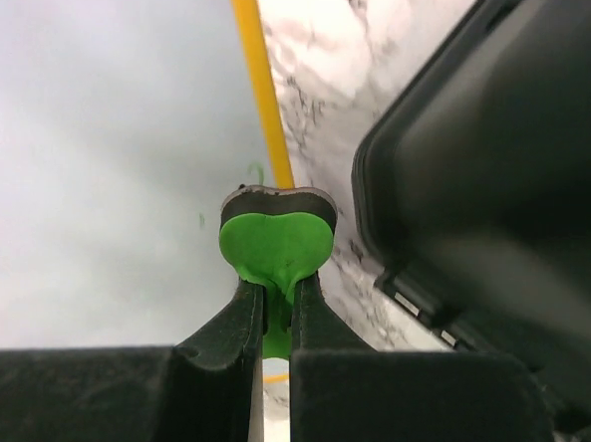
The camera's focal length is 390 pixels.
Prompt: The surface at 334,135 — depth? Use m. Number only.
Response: 0.249

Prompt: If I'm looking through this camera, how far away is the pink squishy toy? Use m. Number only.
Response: not visible

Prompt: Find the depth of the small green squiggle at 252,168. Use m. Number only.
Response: 0.252

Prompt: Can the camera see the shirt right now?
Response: no

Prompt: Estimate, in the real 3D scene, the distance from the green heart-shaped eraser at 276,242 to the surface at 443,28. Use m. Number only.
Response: 0.207

